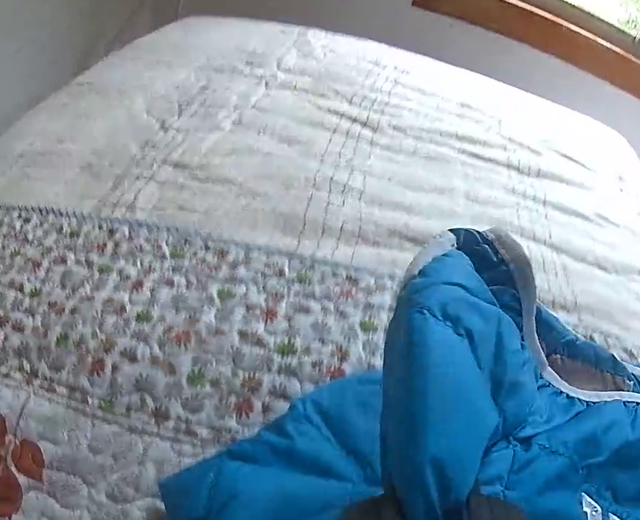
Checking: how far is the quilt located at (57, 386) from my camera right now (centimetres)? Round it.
Depth: 26 centimeters.
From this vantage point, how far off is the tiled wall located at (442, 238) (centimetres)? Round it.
This image doesn't seem to have a tiled wall in it.
